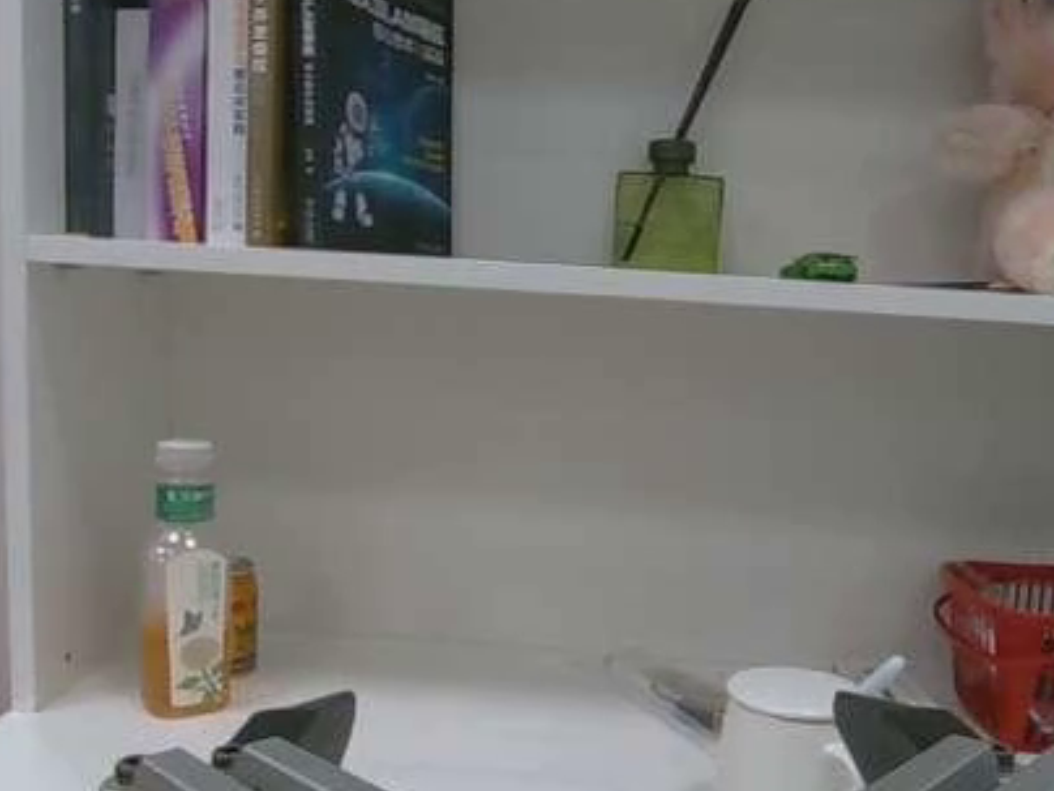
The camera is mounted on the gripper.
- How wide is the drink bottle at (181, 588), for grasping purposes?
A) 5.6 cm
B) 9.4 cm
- A
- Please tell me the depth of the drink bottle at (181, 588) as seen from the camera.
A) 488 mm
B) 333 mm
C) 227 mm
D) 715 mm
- D
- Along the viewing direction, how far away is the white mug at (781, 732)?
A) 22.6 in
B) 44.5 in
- A
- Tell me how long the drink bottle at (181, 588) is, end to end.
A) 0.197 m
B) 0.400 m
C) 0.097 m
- A
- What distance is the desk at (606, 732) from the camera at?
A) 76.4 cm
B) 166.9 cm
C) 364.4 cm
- A
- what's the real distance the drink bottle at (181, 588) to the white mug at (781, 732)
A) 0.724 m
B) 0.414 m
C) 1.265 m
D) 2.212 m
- B
